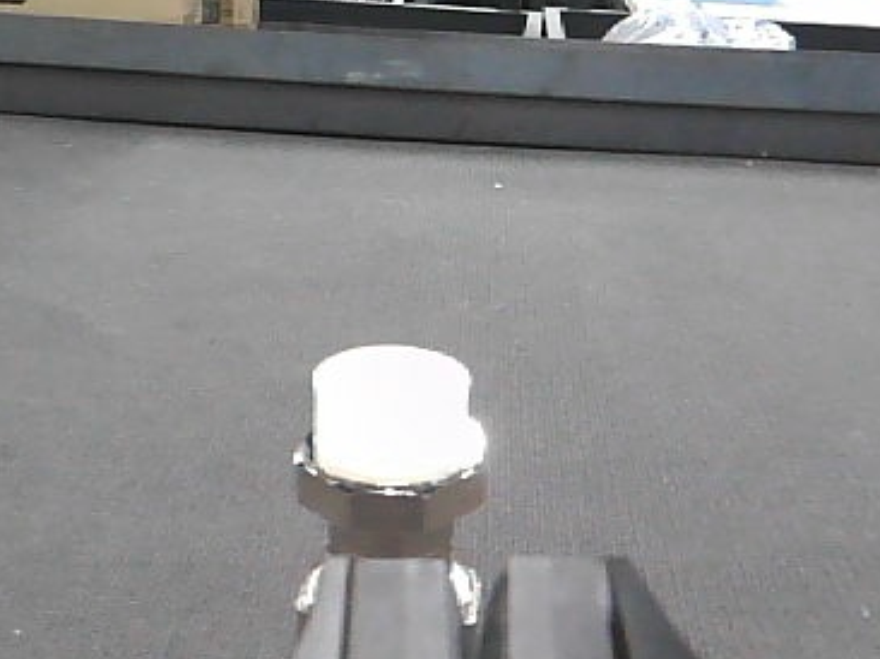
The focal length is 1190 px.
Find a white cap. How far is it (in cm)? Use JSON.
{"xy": [393, 422], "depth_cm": 27.9}
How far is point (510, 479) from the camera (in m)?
0.447
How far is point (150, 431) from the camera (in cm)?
47.2
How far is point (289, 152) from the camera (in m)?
0.879
